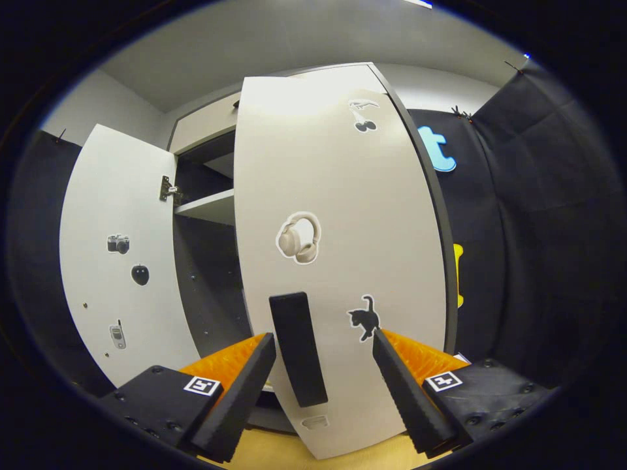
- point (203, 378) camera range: 6.8 cm.
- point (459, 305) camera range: 63.8 cm.
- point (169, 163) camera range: 36.8 cm.
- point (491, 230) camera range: 66.6 cm.
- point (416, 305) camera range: 23.6 cm.
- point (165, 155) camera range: 35.2 cm.
